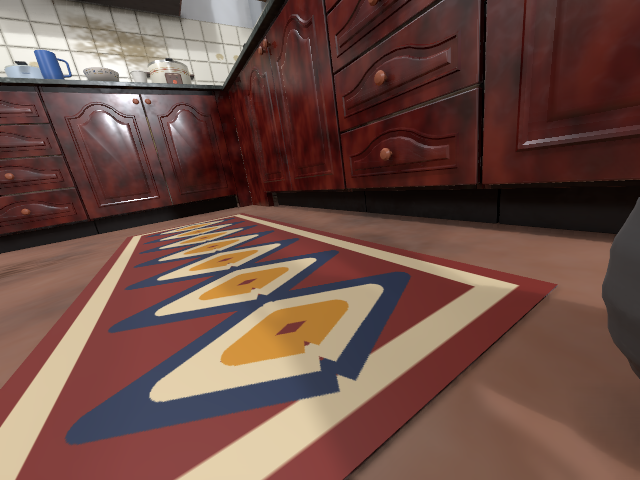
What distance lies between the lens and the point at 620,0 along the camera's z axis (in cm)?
32.6

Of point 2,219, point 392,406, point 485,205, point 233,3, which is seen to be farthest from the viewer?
point 233,3

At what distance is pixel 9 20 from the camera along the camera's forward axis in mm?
1570

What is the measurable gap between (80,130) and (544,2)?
6.648ft

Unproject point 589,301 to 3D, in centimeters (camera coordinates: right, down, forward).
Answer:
(30.4, 6.9, 28.2)

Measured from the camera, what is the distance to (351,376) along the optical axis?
0.226 meters

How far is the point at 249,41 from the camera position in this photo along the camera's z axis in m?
1.227

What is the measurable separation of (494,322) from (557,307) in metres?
0.082

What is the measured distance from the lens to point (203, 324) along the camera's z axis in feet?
1.146

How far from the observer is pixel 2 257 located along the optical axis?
1.254 m

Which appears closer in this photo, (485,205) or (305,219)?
(485,205)

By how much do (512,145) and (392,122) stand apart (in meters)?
0.300

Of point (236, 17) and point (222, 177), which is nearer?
point (222, 177)

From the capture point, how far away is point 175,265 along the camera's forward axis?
2.145 ft

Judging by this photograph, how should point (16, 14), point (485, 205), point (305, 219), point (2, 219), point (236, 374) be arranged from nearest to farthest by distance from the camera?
point (236, 374) < point (485, 205) < point (305, 219) < point (2, 219) < point (16, 14)

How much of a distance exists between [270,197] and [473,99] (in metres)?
1.374

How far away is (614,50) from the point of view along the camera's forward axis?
340 mm

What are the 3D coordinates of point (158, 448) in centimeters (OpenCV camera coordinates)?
(-12.1, 15.6, 18.7)

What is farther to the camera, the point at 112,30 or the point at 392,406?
the point at 112,30

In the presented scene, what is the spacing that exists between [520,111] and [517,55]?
9.2cm

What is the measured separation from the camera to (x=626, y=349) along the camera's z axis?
0.441ft

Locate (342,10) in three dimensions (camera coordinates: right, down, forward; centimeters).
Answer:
(6.5, -66.1, 72.0)

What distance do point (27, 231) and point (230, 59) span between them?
197.3cm
